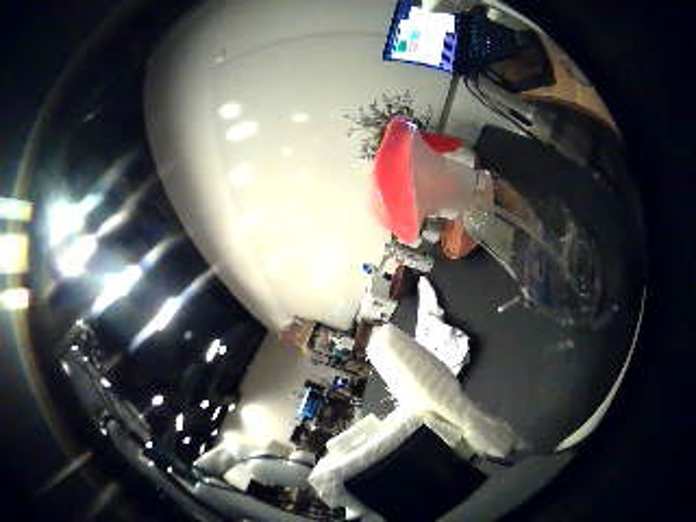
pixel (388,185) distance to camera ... 7 centimeters
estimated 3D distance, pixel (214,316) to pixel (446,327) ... 476 centimeters
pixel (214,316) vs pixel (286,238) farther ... pixel (214,316)
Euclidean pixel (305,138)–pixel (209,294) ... 408 centimeters
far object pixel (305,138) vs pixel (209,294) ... pixel (209,294)
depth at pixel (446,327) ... 30 centimeters
